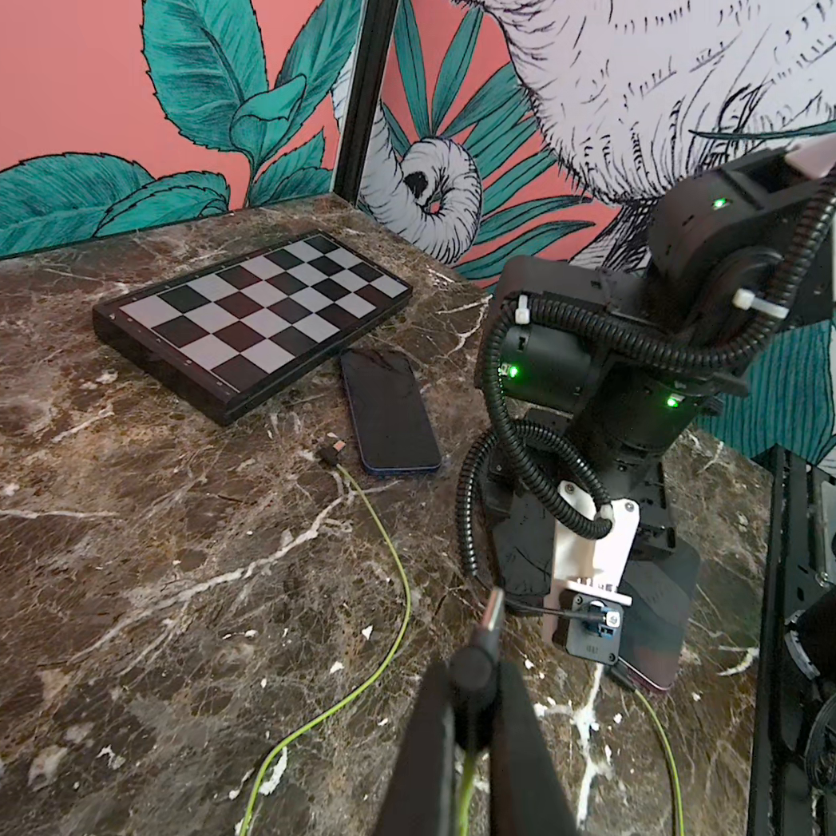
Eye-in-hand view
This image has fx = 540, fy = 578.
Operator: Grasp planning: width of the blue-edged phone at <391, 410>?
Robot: 0.073 m
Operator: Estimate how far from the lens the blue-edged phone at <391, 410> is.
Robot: 0.498 m
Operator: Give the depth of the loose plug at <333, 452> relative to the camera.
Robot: 0.437 m
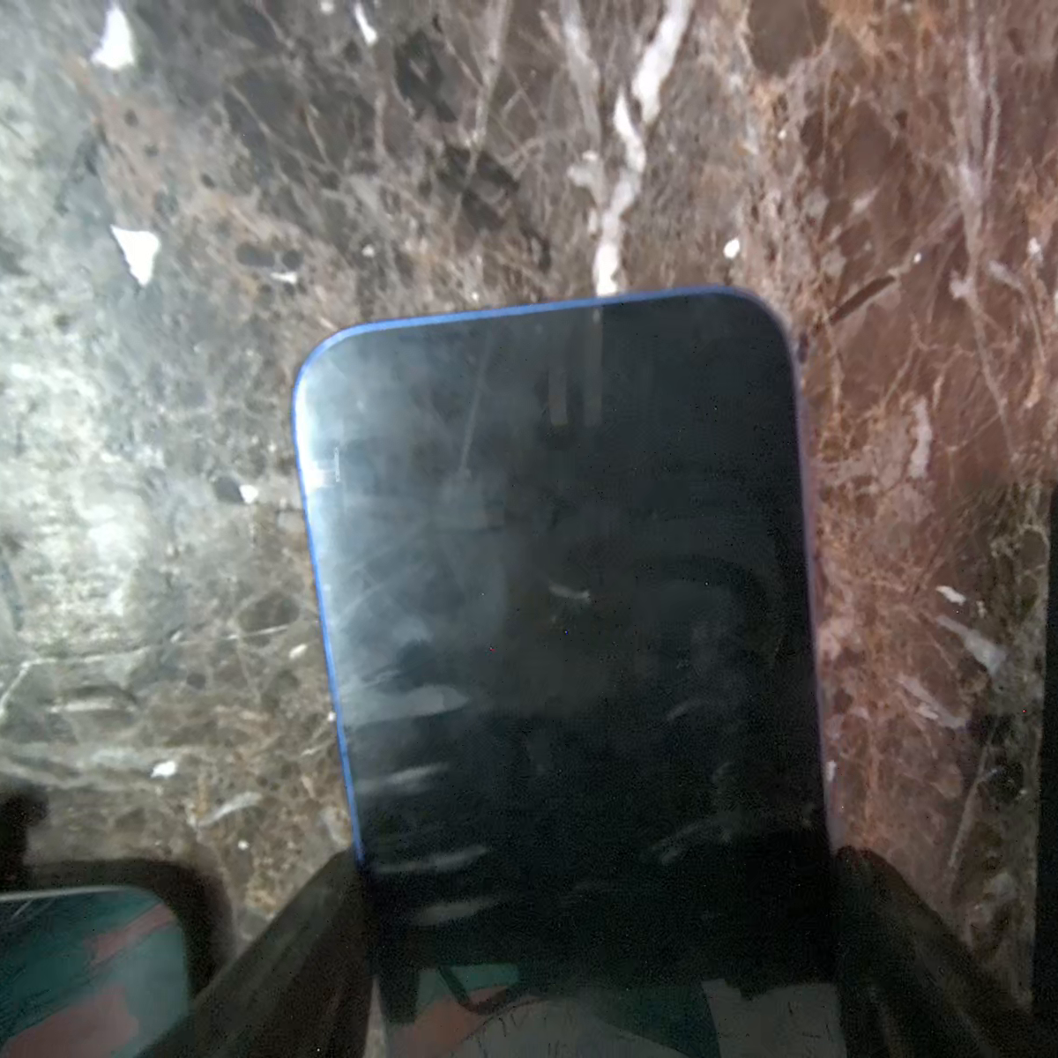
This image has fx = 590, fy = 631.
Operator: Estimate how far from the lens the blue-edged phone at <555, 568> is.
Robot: 0.084 m
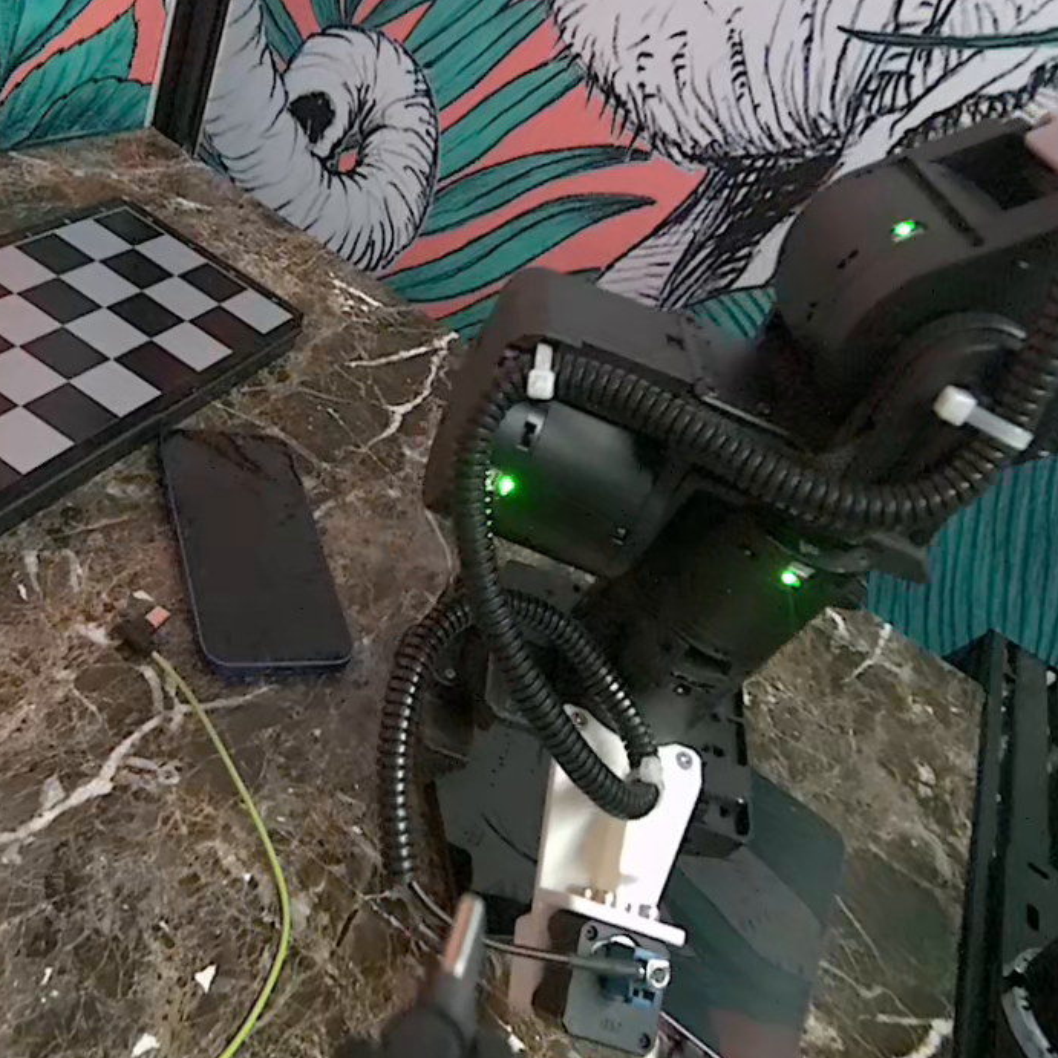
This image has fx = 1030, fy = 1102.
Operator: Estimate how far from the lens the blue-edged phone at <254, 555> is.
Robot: 0.491 m
